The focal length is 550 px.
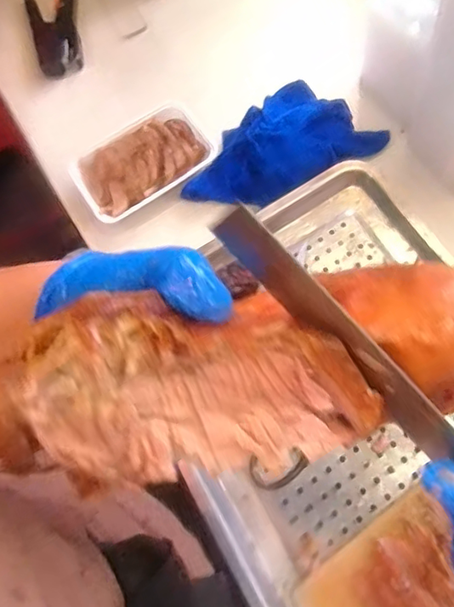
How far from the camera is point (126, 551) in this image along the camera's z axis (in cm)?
38.8

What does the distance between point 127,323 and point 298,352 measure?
0.074m

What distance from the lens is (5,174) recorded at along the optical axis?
3.881 ft

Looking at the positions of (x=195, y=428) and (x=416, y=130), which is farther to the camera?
(x=416, y=130)

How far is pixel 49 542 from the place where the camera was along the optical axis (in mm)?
288

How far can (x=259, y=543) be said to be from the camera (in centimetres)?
53.2

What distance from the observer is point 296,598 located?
50.9 centimetres

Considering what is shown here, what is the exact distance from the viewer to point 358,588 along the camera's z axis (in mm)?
494

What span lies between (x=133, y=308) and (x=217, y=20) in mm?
668

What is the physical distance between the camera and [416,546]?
1.613 feet

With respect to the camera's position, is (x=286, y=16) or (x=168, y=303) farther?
(x=286, y=16)

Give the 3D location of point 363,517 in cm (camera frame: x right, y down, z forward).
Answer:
(12.5, 18.7, 52.3)

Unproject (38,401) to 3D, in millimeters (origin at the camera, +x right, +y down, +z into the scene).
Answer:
(-71, 35, 229)

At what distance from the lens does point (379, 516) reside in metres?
0.517

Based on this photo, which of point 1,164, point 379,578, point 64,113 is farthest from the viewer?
point 1,164

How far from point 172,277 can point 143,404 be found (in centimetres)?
5.5

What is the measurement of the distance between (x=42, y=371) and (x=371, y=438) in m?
0.383

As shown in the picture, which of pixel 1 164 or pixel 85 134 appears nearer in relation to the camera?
pixel 85 134

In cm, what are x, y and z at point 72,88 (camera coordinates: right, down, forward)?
(-21.9, -30.8, 75.9)

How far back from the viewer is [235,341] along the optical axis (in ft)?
0.796

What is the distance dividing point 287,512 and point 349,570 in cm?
7.0

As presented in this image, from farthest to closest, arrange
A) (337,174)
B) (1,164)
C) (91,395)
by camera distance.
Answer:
(1,164) > (337,174) > (91,395)

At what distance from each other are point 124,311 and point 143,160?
46.3 centimetres
